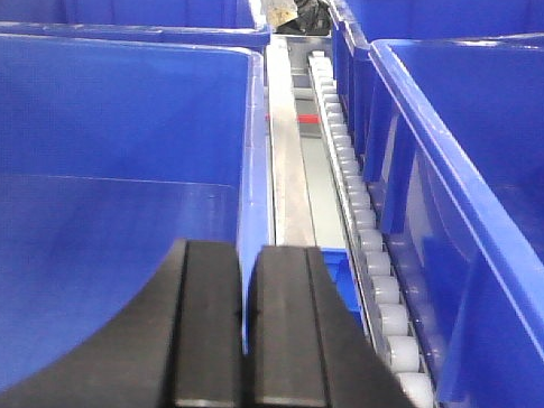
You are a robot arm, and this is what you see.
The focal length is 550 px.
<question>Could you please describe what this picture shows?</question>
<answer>A dark gripper points into a scene with large, empty-looking blue bins on either side of a narrow gap that holds a pale strip and a track of small white rollers.</answer>
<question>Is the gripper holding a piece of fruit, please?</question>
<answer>No, it isn't.</answer>
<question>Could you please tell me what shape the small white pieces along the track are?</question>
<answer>Round, like small wheels</answer>
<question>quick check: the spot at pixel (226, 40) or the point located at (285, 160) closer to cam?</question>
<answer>The spot at pixel (226, 40).</answer>
